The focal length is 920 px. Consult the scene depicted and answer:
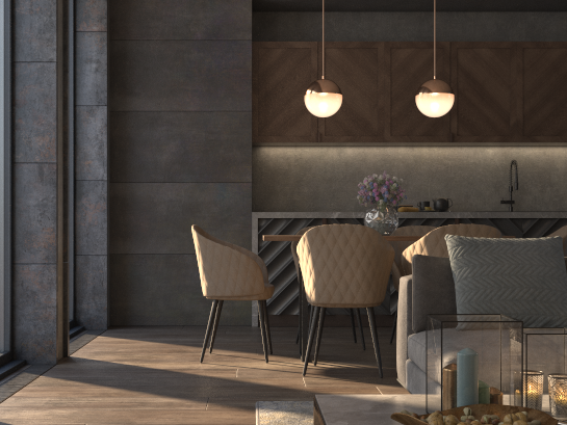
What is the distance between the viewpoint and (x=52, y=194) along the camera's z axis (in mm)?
5426

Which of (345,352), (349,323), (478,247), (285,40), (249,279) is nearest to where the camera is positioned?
(478,247)

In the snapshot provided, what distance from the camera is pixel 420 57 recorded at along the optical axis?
26.0 ft

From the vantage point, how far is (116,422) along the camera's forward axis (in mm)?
3789

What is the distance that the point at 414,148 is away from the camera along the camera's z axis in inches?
325

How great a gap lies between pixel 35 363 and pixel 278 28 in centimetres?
406

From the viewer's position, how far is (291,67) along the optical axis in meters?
7.89

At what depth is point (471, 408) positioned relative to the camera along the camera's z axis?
222 cm

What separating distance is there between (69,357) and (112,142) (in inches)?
97.7

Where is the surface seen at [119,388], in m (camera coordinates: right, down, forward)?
(-0.83, 0.89, 4.62)

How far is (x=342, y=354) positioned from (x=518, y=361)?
12.2 feet

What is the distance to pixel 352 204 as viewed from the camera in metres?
8.23

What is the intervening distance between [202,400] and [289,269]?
3.39 m

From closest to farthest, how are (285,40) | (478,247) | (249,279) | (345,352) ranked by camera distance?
(478,247) < (249,279) < (345,352) < (285,40)

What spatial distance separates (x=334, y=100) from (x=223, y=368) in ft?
5.82

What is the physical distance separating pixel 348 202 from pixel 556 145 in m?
1.91

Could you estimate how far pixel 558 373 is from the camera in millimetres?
2340

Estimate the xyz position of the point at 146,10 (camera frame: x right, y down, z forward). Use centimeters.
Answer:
(-115, -169, 771)

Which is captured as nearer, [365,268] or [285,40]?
[365,268]

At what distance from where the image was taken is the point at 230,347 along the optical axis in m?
6.25

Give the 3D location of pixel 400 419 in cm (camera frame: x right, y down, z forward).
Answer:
(26, 46, 205)

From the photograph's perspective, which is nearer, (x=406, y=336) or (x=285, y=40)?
(x=406, y=336)

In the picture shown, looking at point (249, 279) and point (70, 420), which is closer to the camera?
point (70, 420)
